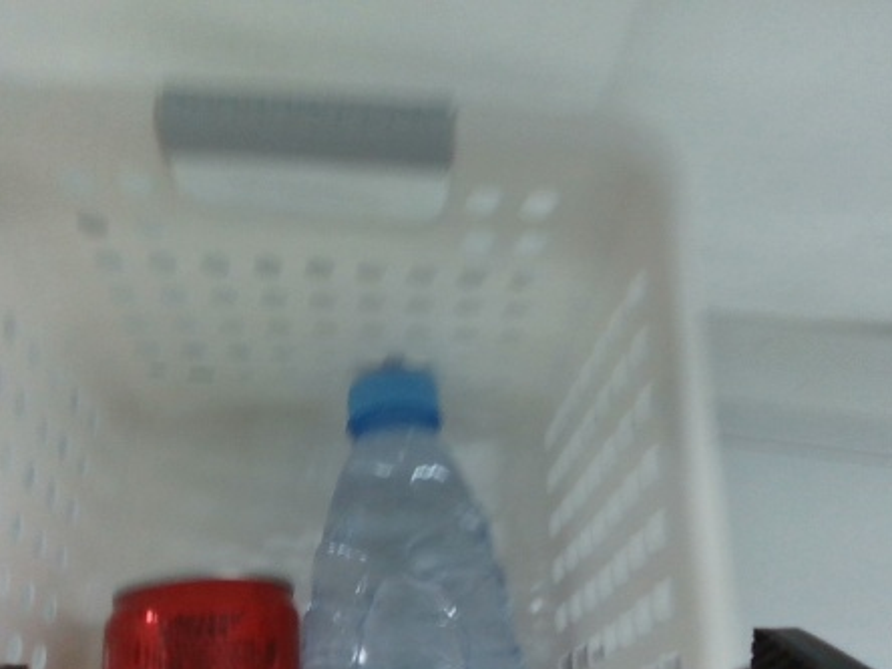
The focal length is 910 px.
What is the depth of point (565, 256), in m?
0.254
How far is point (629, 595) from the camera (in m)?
0.240
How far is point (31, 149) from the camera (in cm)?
22.9
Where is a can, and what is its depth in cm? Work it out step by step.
Pixel: (201, 639)
Edges: (103, 649), (300, 649)
Size in pixels = 300 - 103 = 197 px
True size ~ 5.4 cm
Distance = focal length * true size / size in pixels = 910 * 5.4 / 197 = 24.9 cm
